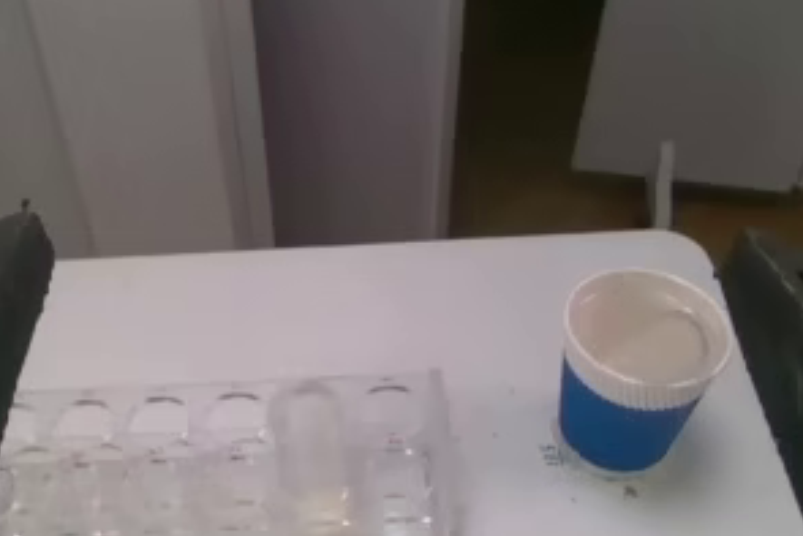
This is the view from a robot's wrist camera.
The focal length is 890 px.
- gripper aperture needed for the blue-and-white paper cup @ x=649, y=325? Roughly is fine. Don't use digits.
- six centimetres
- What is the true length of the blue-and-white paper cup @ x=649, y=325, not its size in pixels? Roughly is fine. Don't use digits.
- ten centimetres
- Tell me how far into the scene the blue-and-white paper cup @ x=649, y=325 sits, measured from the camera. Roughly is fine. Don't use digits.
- forty-two centimetres
